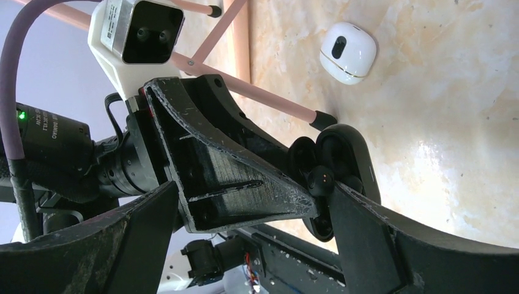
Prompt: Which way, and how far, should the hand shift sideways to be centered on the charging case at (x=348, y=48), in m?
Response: 0.078 to the right

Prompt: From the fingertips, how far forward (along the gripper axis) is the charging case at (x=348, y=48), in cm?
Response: 12.4

